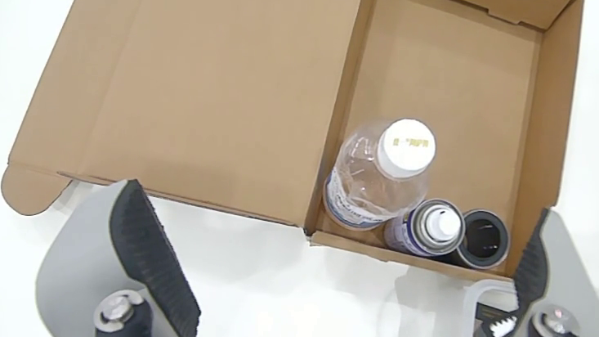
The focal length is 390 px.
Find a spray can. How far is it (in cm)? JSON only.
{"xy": [431, 231], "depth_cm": 30.0}
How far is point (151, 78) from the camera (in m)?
0.347
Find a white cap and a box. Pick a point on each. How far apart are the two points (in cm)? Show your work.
White cap: pixel (405, 144), depth: about 21.2 cm
Box: pixel (249, 15), depth: about 35.5 cm
Gap in the image plane: about 18.7 cm
Depth gap = 35.5 - 21.2 = 14.3 cm
Straight-line distance = sqrt(gap in the image plane^2 + depth gap^2) = sqrt(18.7^2 + 14.3^2) = 23.5 cm
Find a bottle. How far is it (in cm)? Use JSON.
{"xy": [395, 189], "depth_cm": 25.2}
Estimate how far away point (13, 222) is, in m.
0.345
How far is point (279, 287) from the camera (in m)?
0.371
